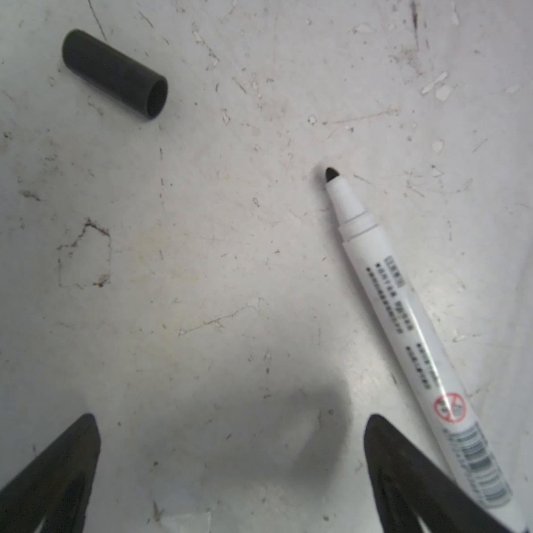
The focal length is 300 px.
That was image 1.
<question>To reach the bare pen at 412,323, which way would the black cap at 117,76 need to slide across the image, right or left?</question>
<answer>right</answer>
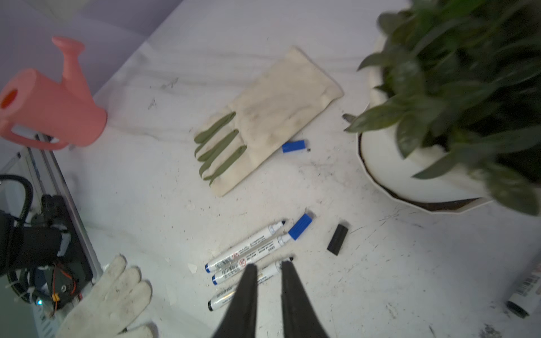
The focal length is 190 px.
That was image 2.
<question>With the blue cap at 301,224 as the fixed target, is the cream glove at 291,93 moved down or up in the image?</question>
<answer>down</answer>
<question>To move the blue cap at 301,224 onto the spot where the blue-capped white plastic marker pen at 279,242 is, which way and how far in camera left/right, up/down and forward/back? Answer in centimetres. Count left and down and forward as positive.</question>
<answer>+2.9, +2.1, -0.2</answer>
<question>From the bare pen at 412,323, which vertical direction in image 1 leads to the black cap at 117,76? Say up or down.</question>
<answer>up</answer>
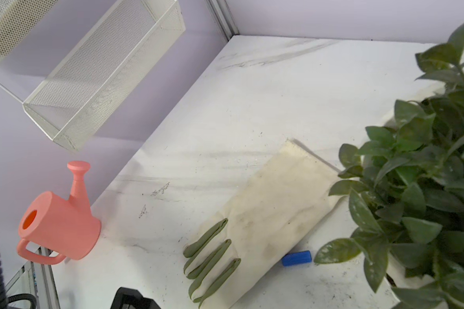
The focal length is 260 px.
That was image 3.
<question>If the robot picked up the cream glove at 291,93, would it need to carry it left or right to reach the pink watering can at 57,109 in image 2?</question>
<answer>left</answer>
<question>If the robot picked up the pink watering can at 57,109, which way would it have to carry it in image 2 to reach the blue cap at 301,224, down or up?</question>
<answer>down</answer>
